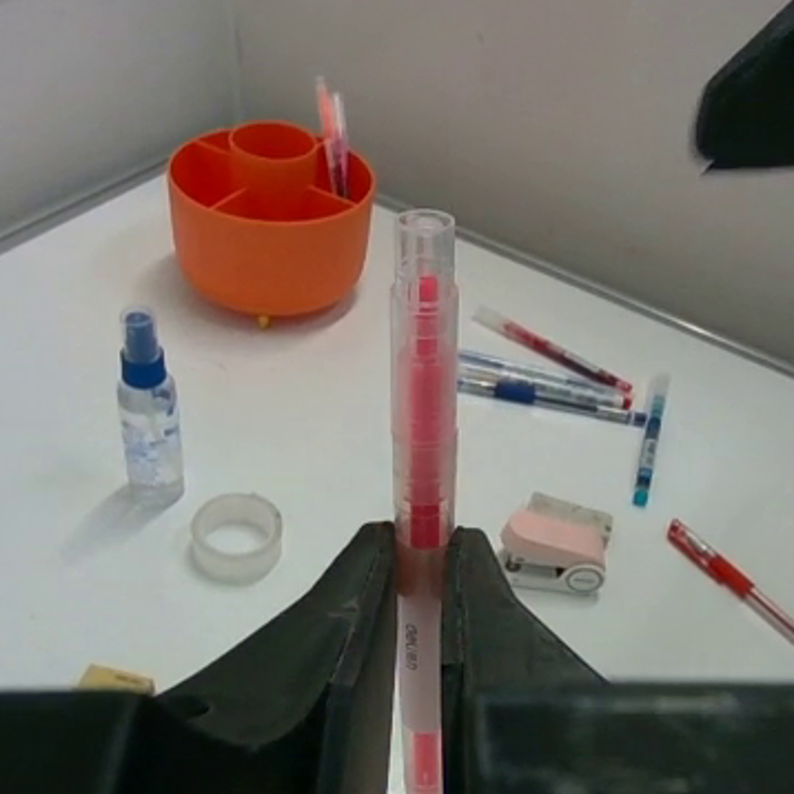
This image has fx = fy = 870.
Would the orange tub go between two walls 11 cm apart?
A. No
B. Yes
A

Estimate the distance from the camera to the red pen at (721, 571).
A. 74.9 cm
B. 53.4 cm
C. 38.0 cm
B

